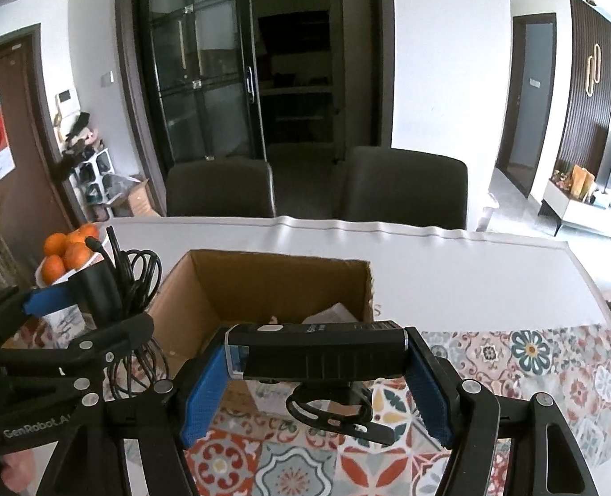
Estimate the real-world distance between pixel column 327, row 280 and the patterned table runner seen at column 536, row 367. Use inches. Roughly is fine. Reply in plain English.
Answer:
Pixel column 327, row 280 and the patterned table runner seen at column 536, row 367 sit about 15 inches from each other.
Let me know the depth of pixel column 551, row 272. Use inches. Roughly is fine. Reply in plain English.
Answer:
The camera depth at pixel column 551, row 272 is 18 inches.
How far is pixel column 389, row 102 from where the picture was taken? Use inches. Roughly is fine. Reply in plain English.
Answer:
The camera depth at pixel column 389, row 102 is 45 inches.
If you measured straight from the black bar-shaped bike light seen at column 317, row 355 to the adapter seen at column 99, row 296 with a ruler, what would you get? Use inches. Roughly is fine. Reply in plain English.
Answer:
Between the black bar-shaped bike light seen at column 317, row 355 and the adapter seen at column 99, row 296, the distance is 5 inches.
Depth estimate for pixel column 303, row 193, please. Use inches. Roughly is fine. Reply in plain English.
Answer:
The distance from the camera to pixel column 303, row 193 is 88 inches.
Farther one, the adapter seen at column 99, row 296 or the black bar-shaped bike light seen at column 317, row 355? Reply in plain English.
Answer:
Of the adapter seen at column 99, row 296 and the black bar-shaped bike light seen at column 317, row 355, the one sitting further away is the adapter.
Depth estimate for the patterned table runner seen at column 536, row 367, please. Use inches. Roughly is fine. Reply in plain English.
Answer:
Seen from the camera, the patterned table runner seen at column 536, row 367 lies at a depth of 12 inches.
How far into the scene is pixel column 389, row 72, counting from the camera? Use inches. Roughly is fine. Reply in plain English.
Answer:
The depth of pixel column 389, row 72 is 42 inches.
